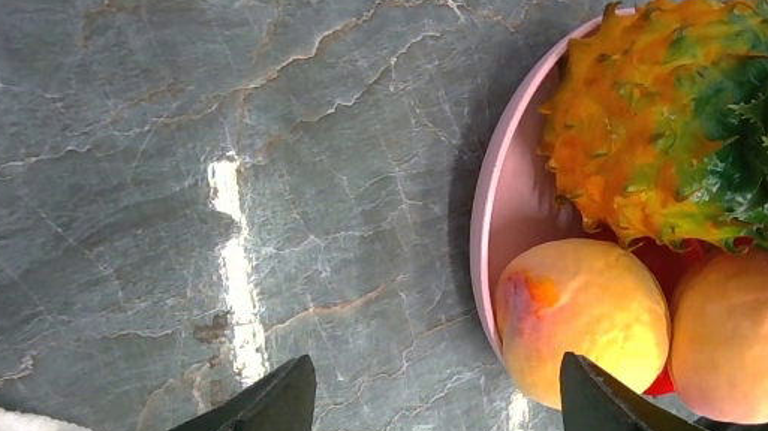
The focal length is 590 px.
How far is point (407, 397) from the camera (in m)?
0.273
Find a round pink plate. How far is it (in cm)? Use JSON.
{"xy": [515, 216], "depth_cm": 27.0}
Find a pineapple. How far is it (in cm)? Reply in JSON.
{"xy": [711, 121], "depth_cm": 19.2}
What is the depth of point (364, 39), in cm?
21.4
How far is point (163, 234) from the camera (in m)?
0.187
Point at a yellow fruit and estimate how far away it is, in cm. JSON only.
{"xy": [575, 295], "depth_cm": 23.2}
